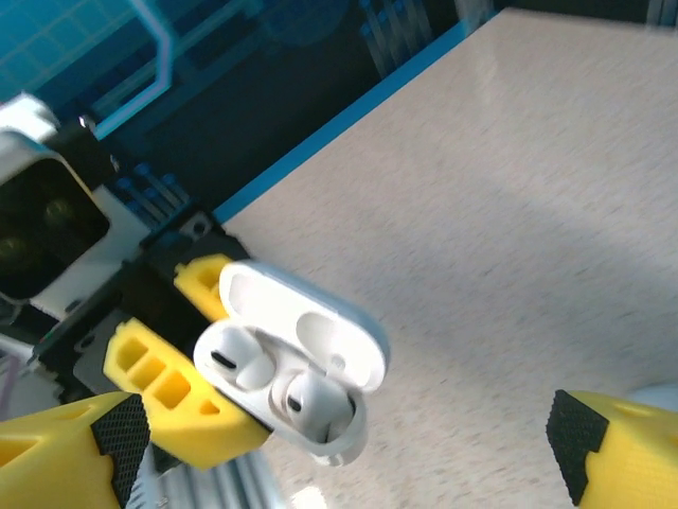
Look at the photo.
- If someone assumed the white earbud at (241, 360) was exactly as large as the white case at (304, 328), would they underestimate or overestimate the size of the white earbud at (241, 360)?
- overestimate
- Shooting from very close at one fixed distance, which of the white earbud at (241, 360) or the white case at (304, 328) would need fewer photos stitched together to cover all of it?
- the white earbud
